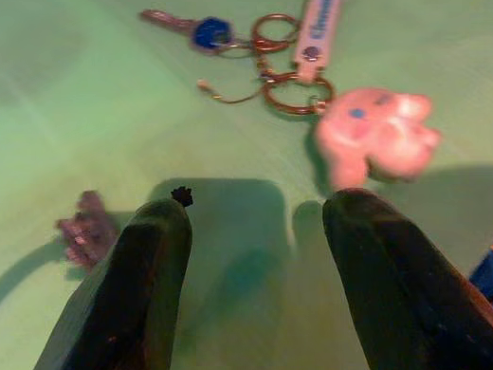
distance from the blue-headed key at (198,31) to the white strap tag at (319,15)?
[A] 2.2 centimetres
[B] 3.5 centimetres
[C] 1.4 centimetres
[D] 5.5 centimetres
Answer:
D
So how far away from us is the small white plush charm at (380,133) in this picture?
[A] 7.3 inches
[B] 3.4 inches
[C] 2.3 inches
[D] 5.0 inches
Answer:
D
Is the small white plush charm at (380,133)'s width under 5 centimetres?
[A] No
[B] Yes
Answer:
B
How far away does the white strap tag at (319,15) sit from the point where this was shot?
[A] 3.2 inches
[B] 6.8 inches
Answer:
B
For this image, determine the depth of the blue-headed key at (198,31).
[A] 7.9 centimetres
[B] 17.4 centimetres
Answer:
B
